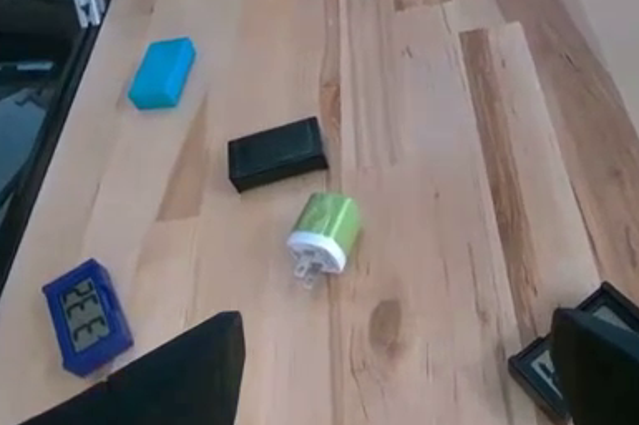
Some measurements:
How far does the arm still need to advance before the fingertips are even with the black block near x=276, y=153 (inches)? 9.6
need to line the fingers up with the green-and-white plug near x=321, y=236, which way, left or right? left
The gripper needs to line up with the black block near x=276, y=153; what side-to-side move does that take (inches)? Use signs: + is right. -2.5
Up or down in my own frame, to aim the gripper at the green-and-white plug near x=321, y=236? down
